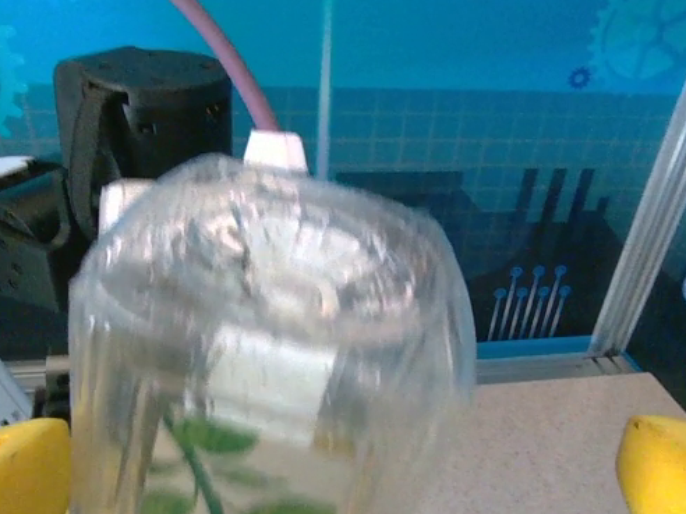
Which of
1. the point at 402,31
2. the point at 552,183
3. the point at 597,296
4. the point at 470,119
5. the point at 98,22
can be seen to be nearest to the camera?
the point at 98,22

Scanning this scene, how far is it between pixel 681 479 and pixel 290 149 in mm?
127

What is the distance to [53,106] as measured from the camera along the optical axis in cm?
61.1

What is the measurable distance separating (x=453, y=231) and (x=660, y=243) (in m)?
0.318

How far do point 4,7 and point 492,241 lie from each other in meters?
0.666

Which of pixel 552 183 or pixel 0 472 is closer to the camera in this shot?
pixel 0 472

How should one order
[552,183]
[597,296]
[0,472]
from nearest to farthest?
1. [0,472]
2. [552,183]
3. [597,296]

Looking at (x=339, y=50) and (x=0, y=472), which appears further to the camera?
(x=339, y=50)

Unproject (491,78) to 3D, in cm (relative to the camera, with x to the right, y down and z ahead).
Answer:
(18.4, -22.1, 67.0)

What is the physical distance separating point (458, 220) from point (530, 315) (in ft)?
0.776

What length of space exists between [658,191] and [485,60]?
339 mm

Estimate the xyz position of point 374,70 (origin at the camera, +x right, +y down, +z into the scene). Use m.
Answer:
(0.037, -0.222, 0.643)

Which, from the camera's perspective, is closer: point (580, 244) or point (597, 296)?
point (580, 244)

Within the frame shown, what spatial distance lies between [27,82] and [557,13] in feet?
2.018

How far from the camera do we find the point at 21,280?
0.844 ft

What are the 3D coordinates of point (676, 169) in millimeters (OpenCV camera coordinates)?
(468, -123, 759)

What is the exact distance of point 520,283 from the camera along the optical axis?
2.794ft

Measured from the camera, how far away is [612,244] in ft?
2.751

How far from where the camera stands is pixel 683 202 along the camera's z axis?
2.536 feet

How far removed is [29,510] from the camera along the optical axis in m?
0.082

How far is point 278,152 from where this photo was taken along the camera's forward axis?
0.165 m

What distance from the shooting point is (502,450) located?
70.8 centimetres

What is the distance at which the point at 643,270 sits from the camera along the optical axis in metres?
0.841
